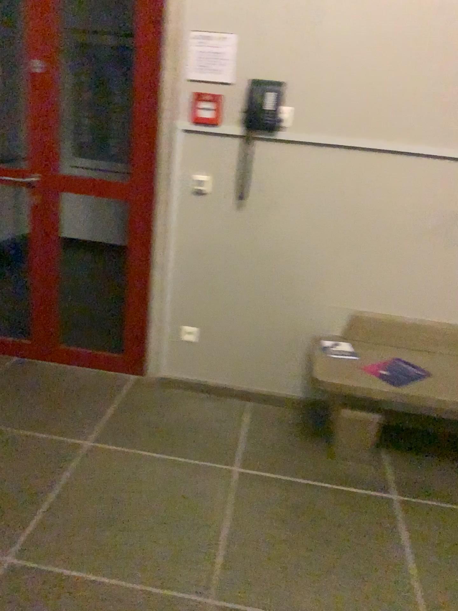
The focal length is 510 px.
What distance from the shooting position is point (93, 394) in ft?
8.91

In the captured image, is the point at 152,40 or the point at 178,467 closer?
the point at 178,467

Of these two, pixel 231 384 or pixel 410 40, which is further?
pixel 231 384

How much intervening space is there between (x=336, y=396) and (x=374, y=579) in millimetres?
707

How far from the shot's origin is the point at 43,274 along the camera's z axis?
2.80 m

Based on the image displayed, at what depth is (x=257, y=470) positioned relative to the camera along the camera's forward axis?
2258mm

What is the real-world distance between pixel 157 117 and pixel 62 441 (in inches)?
62.4

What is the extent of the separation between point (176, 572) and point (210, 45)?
216 cm

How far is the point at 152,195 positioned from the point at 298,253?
79cm

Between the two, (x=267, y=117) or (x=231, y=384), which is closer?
(x=267, y=117)

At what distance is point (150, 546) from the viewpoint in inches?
70.6

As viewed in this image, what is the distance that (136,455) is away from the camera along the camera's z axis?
226 cm

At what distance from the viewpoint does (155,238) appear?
2.64 meters

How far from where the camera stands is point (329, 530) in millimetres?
1961

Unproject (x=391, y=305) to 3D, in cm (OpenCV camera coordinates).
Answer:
(83, 3, 259)

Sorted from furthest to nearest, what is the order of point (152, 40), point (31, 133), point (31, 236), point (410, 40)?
point (31, 236)
point (31, 133)
point (152, 40)
point (410, 40)

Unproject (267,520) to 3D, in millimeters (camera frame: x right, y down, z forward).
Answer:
(151, 859, 1975)

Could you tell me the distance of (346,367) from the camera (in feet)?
7.49

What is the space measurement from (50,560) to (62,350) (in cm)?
146

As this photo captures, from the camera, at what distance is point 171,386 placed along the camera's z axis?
2865mm

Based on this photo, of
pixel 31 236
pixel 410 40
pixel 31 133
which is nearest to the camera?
pixel 410 40

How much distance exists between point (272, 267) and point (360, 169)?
2.08 feet

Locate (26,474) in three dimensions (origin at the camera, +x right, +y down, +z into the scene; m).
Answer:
(-0.82, 0.72, 2.08)
